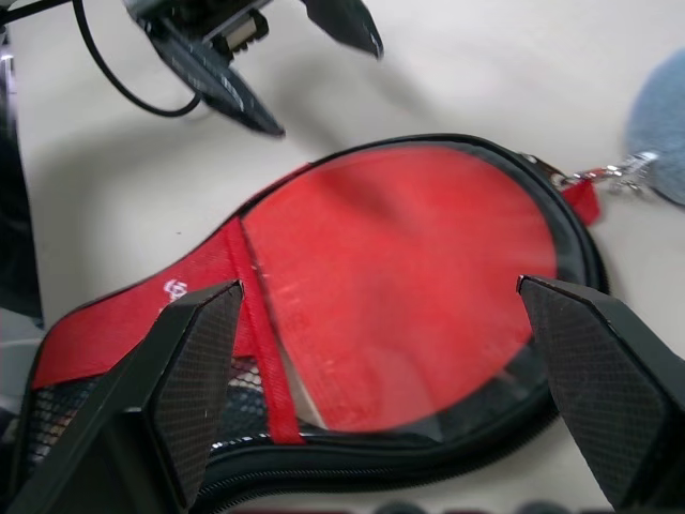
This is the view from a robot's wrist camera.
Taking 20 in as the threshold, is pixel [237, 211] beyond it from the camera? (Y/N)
N
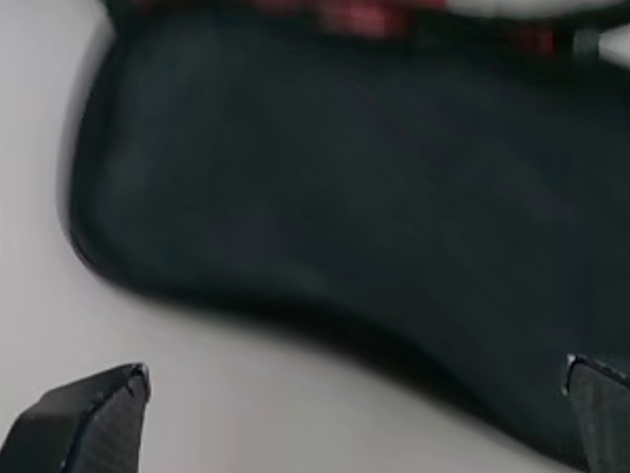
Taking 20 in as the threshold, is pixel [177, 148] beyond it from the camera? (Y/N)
N
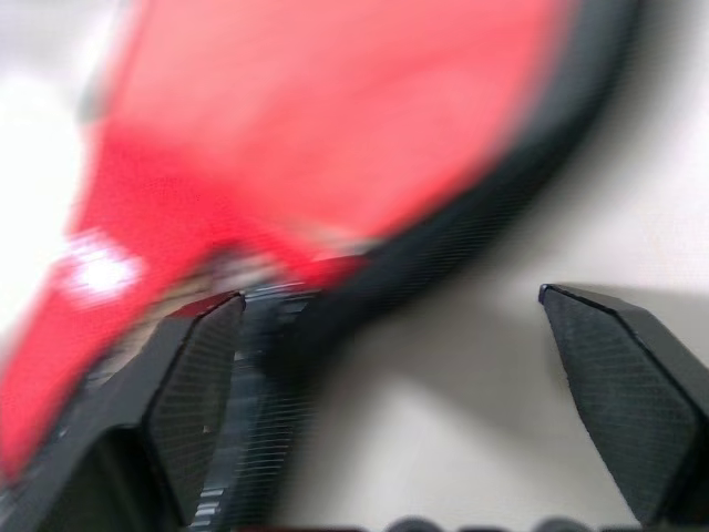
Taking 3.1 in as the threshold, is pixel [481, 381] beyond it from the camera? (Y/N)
Y
